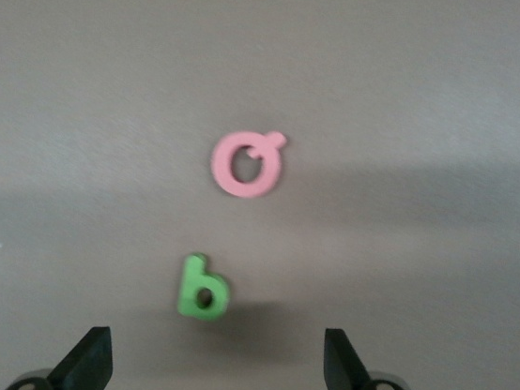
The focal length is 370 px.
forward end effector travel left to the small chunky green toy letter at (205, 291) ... 1.3 in
